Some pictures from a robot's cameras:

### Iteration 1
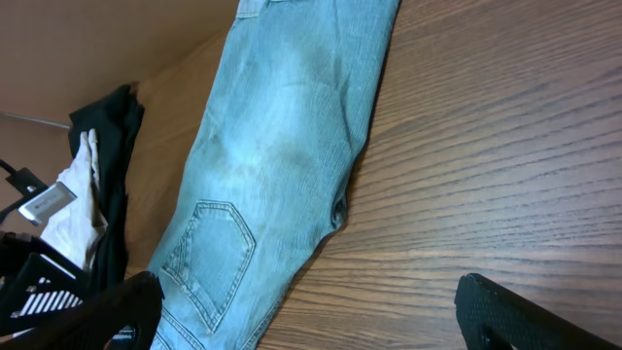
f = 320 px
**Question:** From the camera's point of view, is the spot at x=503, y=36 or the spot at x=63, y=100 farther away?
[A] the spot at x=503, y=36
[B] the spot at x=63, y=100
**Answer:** [B] the spot at x=63, y=100

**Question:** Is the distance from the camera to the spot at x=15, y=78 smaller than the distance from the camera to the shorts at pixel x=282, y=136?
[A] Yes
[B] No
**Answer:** [B] No

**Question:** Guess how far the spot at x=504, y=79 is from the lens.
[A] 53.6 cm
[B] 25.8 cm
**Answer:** [B] 25.8 cm


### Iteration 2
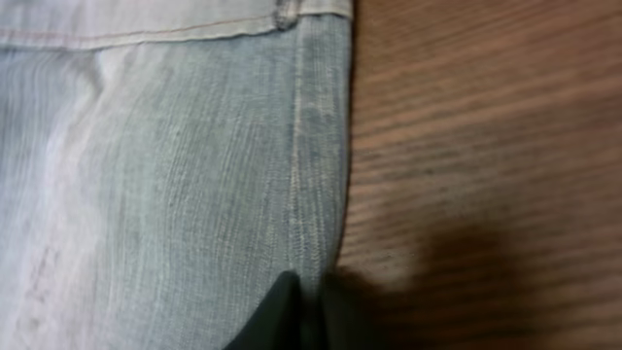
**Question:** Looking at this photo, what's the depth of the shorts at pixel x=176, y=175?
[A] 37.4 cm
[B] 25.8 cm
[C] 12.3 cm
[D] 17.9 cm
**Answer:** [C] 12.3 cm

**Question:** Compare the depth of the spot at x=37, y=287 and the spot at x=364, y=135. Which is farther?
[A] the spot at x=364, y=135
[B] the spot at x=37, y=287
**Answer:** [B] the spot at x=37, y=287


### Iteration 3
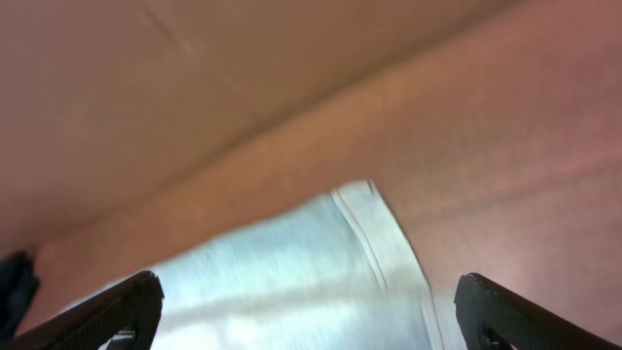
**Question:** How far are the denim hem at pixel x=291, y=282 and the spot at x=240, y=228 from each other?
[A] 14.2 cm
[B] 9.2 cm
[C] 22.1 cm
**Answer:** [B] 9.2 cm

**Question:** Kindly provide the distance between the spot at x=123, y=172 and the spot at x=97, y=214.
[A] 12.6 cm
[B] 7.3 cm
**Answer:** [A] 12.6 cm

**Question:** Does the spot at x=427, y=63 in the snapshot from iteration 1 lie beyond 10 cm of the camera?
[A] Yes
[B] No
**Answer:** [A] Yes


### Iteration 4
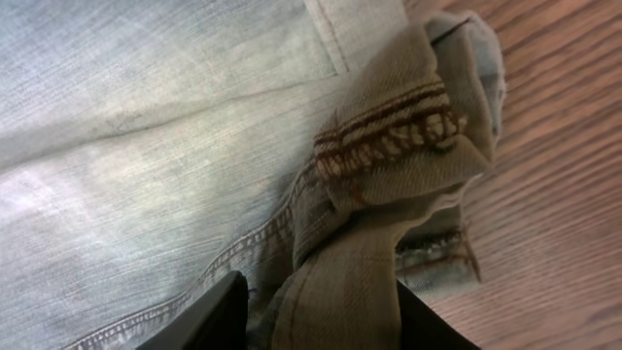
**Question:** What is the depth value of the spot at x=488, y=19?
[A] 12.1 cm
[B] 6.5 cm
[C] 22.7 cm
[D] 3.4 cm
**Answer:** [A] 12.1 cm

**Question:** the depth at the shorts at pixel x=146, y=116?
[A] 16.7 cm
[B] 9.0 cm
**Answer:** [A] 16.7 cm

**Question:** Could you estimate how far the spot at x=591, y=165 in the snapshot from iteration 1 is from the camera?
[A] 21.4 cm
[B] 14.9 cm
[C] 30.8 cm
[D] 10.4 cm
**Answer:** [A] 21.4 cm

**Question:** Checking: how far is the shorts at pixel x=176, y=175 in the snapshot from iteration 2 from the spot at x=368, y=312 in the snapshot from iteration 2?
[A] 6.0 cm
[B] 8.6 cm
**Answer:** [B] 8.6 cm

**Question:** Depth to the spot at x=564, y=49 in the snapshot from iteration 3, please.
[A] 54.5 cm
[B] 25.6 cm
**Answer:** [B] 25.6 cm

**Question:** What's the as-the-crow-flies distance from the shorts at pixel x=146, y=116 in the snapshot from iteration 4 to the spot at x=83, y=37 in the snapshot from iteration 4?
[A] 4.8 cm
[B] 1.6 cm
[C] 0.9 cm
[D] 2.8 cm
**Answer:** [A] 4.8 cm

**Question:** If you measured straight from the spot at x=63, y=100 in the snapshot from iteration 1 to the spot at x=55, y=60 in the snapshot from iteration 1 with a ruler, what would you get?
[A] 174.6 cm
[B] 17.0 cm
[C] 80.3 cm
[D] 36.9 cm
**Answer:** [B] 17.0 cm

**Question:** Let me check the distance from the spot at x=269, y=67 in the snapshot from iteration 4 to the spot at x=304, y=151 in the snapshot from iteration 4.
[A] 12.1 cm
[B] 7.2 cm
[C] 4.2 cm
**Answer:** [C] 4.2 cm

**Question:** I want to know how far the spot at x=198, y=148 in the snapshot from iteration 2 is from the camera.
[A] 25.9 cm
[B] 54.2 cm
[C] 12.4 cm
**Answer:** [C] 12.4 cm

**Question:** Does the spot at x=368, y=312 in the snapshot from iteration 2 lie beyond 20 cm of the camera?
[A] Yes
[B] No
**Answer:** [B] No

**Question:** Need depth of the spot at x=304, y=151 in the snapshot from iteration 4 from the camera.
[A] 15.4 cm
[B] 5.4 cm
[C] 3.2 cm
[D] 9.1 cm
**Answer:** [A] 15.4 cm

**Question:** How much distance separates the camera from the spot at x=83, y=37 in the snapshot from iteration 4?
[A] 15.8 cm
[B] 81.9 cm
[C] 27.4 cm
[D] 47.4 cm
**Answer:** [A] 15.8 cm

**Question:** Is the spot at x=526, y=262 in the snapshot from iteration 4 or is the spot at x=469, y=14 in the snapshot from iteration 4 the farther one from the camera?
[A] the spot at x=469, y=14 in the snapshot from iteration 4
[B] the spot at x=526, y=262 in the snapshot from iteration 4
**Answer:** [B] the spot at x=526, y=262 in the snapshot from iteration 4

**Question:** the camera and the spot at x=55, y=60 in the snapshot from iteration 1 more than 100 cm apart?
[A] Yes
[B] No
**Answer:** [B] No

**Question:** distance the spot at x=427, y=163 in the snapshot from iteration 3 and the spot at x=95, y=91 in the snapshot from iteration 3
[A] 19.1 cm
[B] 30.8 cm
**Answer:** [B] 30.8 cm

